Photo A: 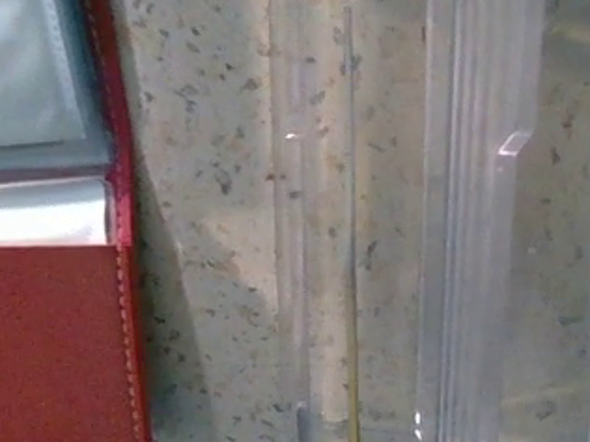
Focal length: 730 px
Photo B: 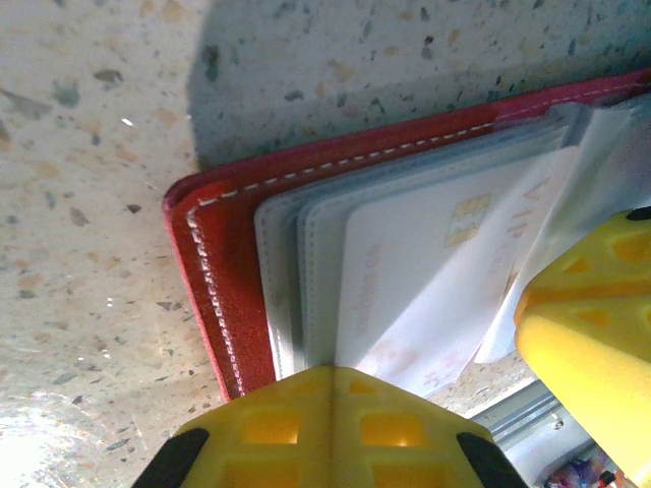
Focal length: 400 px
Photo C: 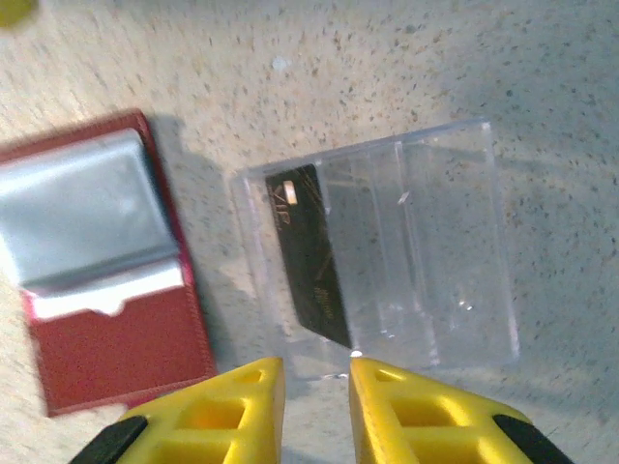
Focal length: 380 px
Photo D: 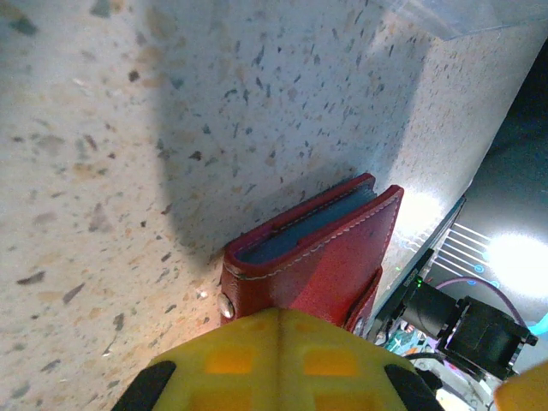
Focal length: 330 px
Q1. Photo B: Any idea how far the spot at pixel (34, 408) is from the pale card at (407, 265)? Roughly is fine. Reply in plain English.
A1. Looks like 73 mm.

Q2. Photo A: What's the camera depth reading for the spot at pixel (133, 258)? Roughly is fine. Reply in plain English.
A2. Depth: 168 mm.

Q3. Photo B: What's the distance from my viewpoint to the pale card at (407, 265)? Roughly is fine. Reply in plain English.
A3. About 80 mm.

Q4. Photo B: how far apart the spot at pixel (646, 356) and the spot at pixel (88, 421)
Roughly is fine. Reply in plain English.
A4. Estimated: 107 mm.

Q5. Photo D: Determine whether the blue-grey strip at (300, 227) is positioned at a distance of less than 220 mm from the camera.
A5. Yes

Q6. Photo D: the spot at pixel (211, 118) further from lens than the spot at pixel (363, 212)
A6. No

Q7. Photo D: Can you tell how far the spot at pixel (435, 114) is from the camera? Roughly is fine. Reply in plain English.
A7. Roughly 181 mm.

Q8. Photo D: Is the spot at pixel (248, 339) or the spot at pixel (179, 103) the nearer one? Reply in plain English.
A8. The spot at pixel (179, 103) is nearer.

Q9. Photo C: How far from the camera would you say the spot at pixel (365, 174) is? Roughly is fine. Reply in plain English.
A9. Somewhere near 210 mm.

